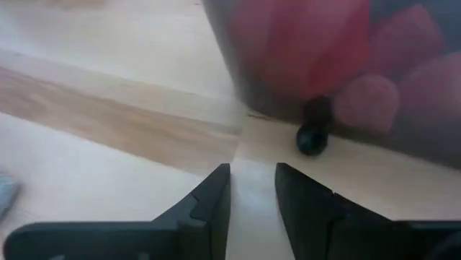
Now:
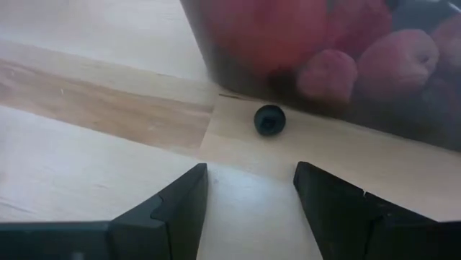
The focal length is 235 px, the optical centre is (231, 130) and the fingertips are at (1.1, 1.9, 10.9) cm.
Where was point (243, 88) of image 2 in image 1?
[273, 111]
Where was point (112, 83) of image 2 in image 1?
[138, 102]
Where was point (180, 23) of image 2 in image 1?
[206, 39]
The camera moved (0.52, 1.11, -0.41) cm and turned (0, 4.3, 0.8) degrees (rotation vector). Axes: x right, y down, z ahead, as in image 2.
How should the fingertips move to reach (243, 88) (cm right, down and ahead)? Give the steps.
Same point in image 1: (273, 111)
Lens distortion: small
With the camera's turn undone = (273, 111) rotated by (0, -4.3, -0.8) degrees = (255, 111)
Shift in y = 111 - 88 = 23 px
Pixels from centre = 111 - 130 = -19 px
Depth = (focal length * move down - pixels from centre * move ahead) / shift = (235 * 1.11 - (-19) * (-0.41)) / 23 = (260.85 - 7.79) / 23 = 253.06 / 23 = 11.0 cm
Right of the camera = (x - centre x) * depth / focal length = (243 - 231) * 11.0 / 235 = 0.6 cm
Down from the camera = (y - centre y) * depth / focal length = (88 - 130) * 11.0 / 235 = -2.0 cm
From the fingertips = (right, down, depth) - fingertips = (0.6, -2.0, 11.0) - (1.1, 1.9, 10.9) = (-0.5, -3.9, 0.1) cm
Would closing now pinch that exact spot? no
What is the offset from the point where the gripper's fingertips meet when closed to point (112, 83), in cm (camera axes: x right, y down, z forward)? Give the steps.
Same point in image 1: (138, 102)
Lens distortion: small
With the camera's turn undone = (138, 102) rotated by (0, -4.3, -0.8) degrees = (117, 103)
Shift in y = 103 - 83 = 20 px
Pixels from centre = 103 - 130 = -27 px
Depth = (focal length * move down - pixels from centre * move ahead) / shift = (235 * 1.11 - (-27) * (-0.41)) / 20 = (260.85 - 11.07) / 20 = 249.78 / 20 = 12.5 cm
Right of the camera = (x - centre x) * depth / focal length = (112 - 231) * 12.5 / 235 = -6.3 cm
Down from the camera = (y - centre y) * depth / focal length = (83 - 130) * 12.5 / 235 = -2.5 cm
From the fingertips = (right, down, depth) - fingertips = (-6.3, -2.5, 12.5) - (1.1, 1.9, 10.9) = (-7.4, -4.4, 1.6) cm
Would closing now pinch that exact spot? no
